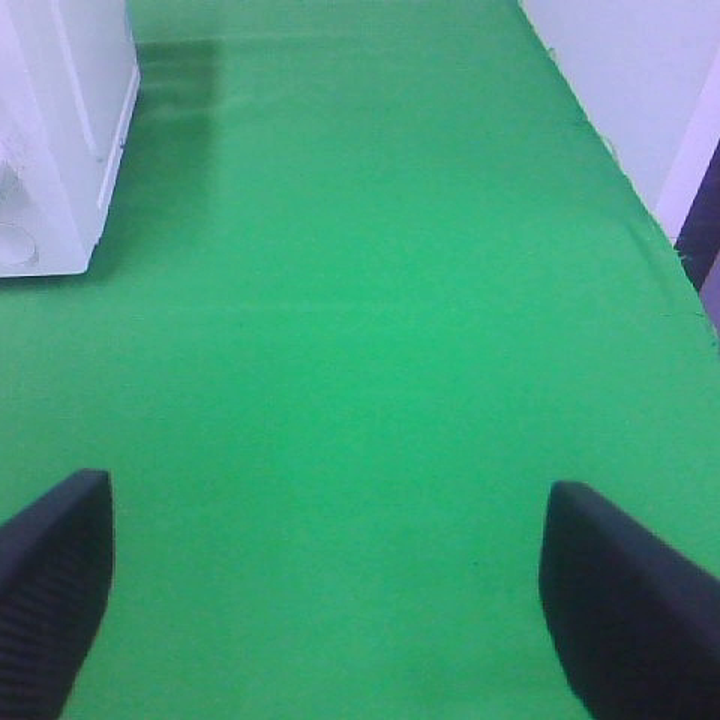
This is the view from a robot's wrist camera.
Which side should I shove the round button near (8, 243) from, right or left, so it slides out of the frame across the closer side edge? right
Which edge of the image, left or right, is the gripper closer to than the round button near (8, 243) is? right
